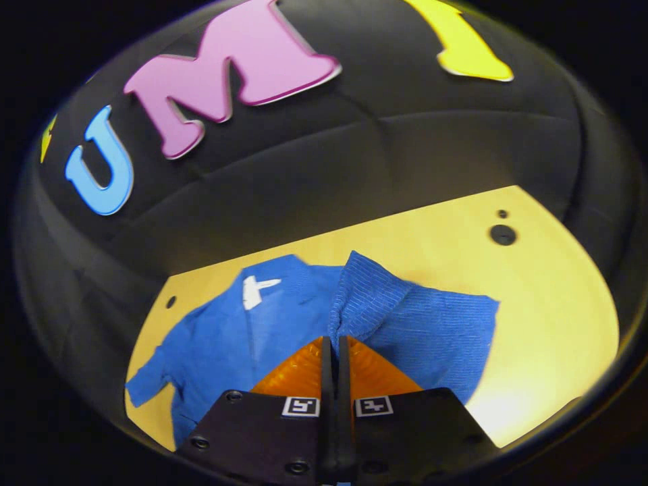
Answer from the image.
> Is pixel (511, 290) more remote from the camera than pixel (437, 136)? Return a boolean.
false
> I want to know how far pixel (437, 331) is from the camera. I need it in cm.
17.6cm
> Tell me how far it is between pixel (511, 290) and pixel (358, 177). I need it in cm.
32.2cm
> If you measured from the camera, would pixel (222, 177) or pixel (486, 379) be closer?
pixel (486, 379)
